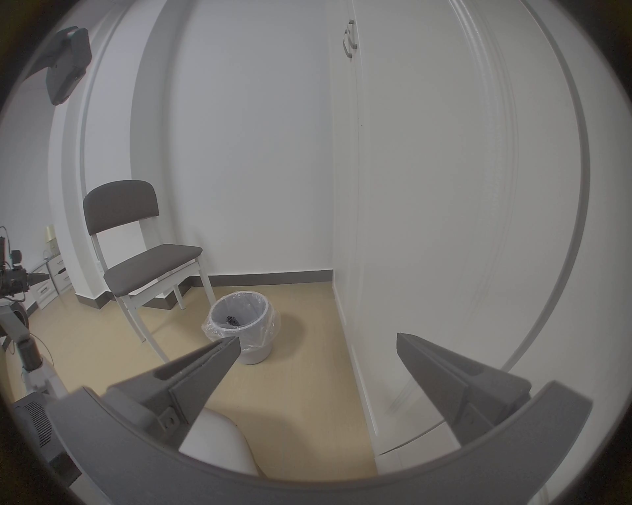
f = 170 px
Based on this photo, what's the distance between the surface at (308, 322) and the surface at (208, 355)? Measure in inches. 33.1 in
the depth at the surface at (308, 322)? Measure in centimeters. 84.4 cm
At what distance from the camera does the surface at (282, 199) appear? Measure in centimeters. 95.9 cm
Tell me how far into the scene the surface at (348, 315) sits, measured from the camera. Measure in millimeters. 590 mm
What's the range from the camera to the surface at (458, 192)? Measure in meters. 0.123 m
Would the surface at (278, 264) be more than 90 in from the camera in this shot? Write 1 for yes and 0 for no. 0
